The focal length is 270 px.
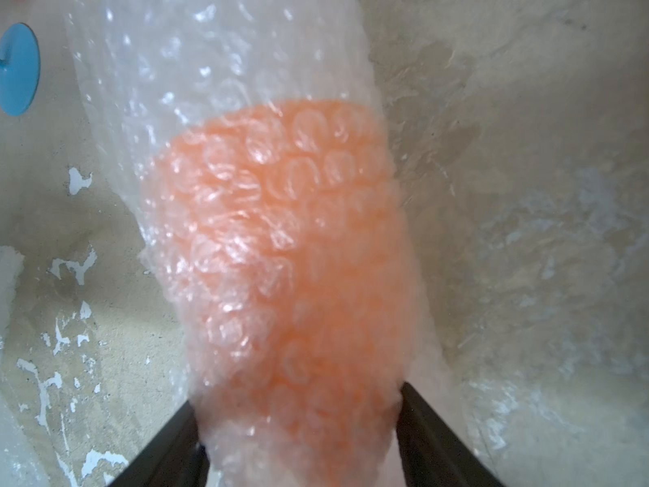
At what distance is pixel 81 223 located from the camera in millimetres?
204

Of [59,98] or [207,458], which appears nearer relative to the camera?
[207,458]

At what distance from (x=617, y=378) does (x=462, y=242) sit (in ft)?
0.232

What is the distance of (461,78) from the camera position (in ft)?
0.408

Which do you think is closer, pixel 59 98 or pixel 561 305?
pixel 561 305

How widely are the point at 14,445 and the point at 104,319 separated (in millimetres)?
189

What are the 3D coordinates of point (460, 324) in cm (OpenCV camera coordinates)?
(6.0, 3.4, 12.8)

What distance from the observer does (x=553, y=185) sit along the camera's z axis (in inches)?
4.59

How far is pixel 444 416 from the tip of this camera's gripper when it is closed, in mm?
76

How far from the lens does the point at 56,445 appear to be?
0.224 meters

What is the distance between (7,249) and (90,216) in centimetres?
12.6

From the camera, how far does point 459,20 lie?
124mm

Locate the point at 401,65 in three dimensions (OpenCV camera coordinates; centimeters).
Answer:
(3.5, -7.8, 13.1)

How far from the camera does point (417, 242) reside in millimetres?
132

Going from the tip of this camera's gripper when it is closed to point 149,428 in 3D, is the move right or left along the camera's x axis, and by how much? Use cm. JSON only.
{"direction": "left", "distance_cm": 12.0}

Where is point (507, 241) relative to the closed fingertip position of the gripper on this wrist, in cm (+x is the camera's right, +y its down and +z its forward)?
(8.3, -5.1, 2.7)

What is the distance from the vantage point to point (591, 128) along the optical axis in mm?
113

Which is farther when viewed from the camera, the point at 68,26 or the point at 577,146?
the point at 68,26

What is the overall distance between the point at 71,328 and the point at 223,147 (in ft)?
0.842

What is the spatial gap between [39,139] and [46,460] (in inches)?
10.56

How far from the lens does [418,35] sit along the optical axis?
12.9cm

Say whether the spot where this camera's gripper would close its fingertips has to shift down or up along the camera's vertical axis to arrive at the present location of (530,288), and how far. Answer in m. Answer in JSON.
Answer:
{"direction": "up", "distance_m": 0.033}

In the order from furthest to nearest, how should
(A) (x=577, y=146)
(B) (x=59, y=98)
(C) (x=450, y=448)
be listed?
1. (B) (x=59, y=98)
2. (A) (x=577, y=146)
3. (C) (x=450, y=448)

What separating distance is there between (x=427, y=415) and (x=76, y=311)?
0.267 m

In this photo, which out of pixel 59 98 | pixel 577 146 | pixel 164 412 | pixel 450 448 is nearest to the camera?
pixel 450 448

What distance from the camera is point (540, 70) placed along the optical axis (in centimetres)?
11.7

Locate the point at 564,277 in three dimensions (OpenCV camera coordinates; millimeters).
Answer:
(95, 13, 117)
